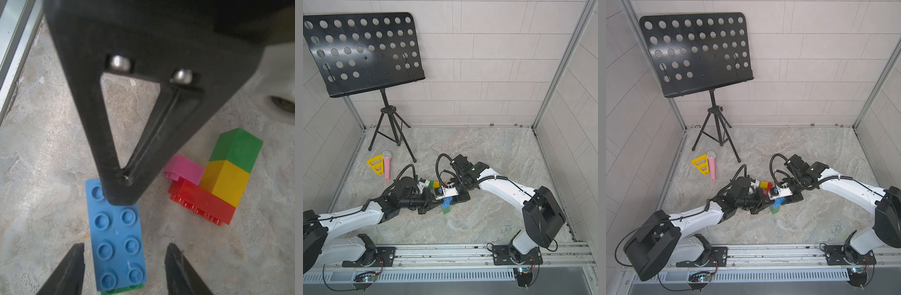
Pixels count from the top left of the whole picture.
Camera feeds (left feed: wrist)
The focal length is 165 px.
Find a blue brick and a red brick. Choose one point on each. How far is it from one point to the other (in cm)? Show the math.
Blue brick: at (116, 235), depth ≈ 9.7 cm
Red brick: at (200, 204), depth ≈ 17.8 cm
Gap in the image plane ≈ 8.7 cm
Depth gap = 17.8 − 9.7 = 8.1 cm
Total distance = √(gap in the image plane² + depth gap²) = √(8.7² + 8.1²) = 11.9 cm
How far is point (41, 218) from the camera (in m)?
0.191
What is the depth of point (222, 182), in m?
0.178
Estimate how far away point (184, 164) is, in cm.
18.2
